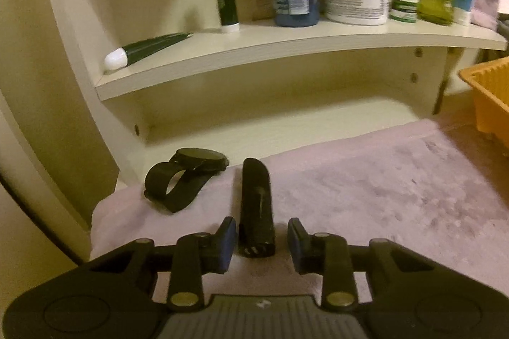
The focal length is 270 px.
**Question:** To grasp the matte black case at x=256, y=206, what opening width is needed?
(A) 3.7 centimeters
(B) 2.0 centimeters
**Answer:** B

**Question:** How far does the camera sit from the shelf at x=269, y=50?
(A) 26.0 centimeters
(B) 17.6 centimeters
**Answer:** B

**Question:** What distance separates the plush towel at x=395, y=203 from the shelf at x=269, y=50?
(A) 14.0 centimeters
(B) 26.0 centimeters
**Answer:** A

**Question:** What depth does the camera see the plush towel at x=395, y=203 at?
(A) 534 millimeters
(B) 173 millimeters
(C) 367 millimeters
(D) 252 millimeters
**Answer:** B

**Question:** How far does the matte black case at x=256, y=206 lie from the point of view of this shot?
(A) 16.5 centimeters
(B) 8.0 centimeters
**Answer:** A

